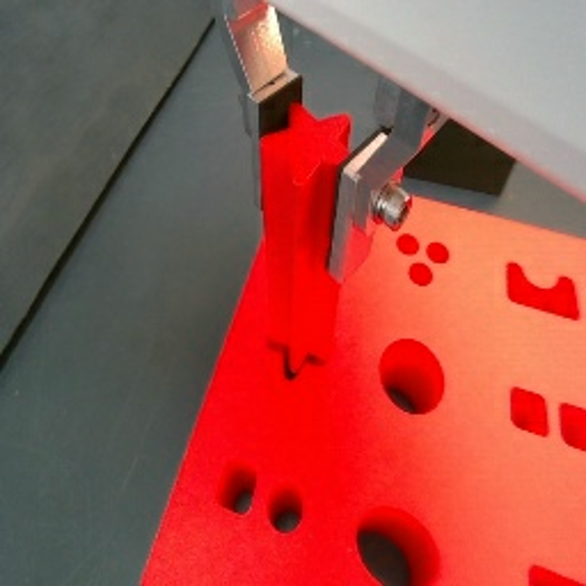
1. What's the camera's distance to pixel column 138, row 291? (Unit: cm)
29.3 centimetres.
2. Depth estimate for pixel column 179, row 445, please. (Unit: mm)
236 millimetres.
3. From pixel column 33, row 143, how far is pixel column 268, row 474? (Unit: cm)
28.7 centimetres.
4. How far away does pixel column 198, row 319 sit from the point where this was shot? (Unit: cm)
28.0 centimetres.
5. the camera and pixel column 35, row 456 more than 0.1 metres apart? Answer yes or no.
Yes.
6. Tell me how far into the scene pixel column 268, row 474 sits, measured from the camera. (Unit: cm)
17.9 centimetres.
